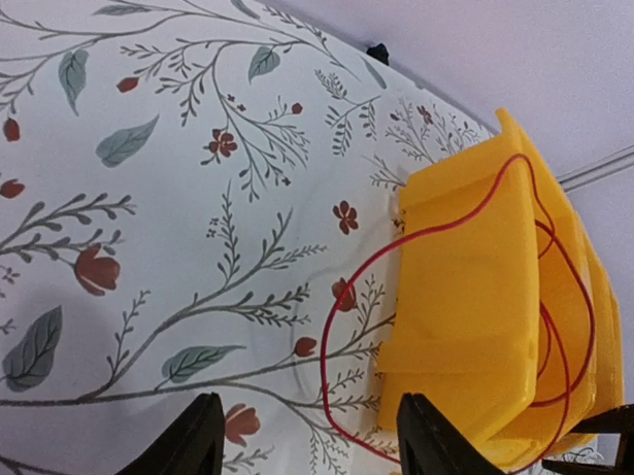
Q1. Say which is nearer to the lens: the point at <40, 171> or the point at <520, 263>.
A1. the point at <40, 171>

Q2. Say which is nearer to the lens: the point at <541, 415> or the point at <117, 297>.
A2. the point at <117, 297>

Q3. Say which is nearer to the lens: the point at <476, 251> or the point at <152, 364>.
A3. the point at <152, 364>

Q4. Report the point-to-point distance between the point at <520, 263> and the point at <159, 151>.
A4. 147 mm

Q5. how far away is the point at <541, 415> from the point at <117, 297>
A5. 225 mm

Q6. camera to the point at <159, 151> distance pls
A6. 124 mm

